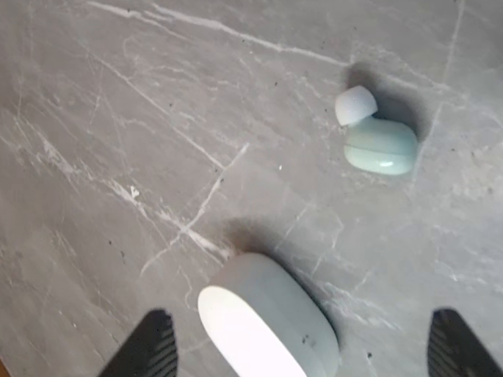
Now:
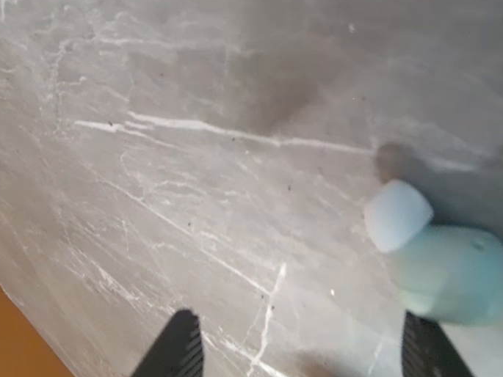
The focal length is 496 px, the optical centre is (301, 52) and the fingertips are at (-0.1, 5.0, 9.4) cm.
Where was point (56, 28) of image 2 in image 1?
out of view
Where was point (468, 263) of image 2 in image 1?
[389, 144]
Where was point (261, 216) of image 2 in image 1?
[243, 103]
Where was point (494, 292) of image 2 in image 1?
[400, 164]
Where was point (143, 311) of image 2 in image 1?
[79, 184]
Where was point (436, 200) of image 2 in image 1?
[381, 101]
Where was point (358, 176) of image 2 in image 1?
[332, 80]
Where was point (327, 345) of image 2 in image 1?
[259, 211]
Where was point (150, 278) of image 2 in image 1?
[104, 151]
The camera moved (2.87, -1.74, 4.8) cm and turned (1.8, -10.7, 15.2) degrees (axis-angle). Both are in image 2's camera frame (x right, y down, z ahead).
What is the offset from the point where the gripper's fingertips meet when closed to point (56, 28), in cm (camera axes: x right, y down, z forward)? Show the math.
Same point in image 1: out of view, so can't triangulate
Depth ≈ 14.9 cm
Right of the camera = (x − centre x) × depth / focal length = (56 − 301) × 14.9 / 496 = -7.4 cm
Down from the camera = (y − centre y) × depth / focal length = (28 − 52) × 14.9 / 496 = -0.7 cm
From the fingertips = (right, down, depth) − fingertips = (-7.4, -0.7, 14.9) − (-0.1, 5.0, 9.4) = (-7.3, -5.7, 5.5) cm
Is that point where the fingertips would close? no
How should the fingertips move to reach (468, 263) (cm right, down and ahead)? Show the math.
Same point in image 1: (389, 144)
Lens distortion: small
Without the rotation = (389, 144) rotated by (-1.8, 10.7, -15.2) degrees = (514, 125)
Disparity in y = 125 − 263 = -138 px
Pixels from centre = 125 − 52 = 73 px
Depth = (focal length × move down − pixels from centre × move ahead) / disparity = (496 × (-1.74) − 73 × 4.8) / (-138) = (-863.04 − 350.4) / (-138) = -1213.44 / (-138) = 8.8 cm
Right of the camera ≈ 3.0 cm
Down from the camera ≈ 3.5 cm
From the fingertips = (right, down, depth) − fingertips = (3.0, 3.5, 8.8) − (-0.1, 5.0, 9.4) = (3.1, -1.5, -0.6) cm
Is that point where the fingertips would close? maybe
